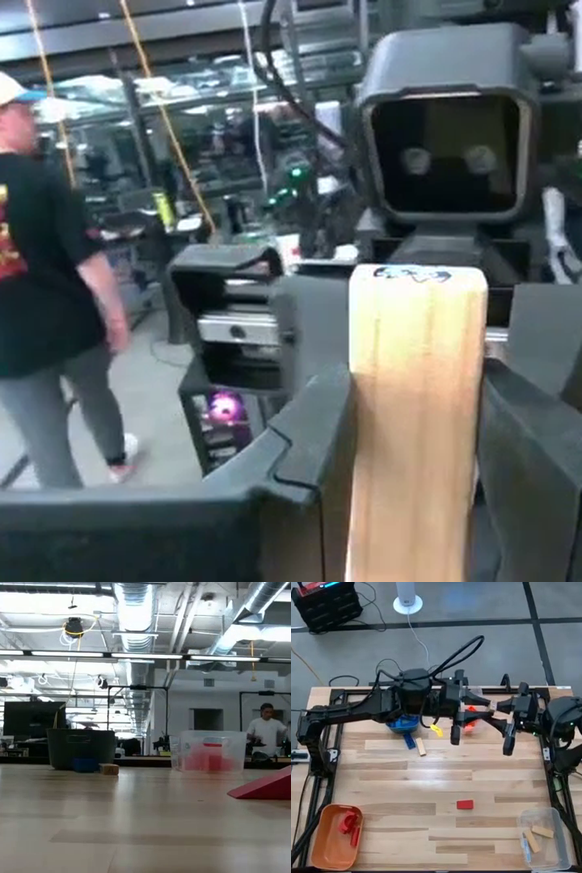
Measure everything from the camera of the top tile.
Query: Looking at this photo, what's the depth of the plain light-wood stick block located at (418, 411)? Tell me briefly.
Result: About 0.10 m.
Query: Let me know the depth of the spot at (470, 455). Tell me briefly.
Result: The spot at (470, 455) sits about 0.10 m away.
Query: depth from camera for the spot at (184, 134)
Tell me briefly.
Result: Around 4.78 m.
